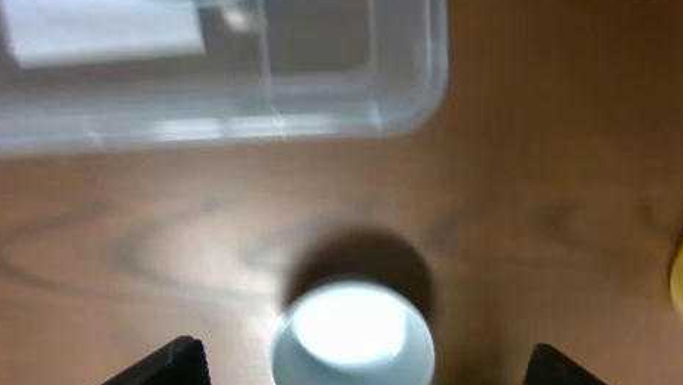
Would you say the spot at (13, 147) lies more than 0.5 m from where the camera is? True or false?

false

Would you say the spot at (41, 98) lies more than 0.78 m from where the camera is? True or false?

false

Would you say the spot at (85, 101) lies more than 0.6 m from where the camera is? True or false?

false

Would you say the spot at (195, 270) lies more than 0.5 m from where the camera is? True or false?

false

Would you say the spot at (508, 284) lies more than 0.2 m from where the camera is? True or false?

true

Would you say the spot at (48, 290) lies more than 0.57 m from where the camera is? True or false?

false

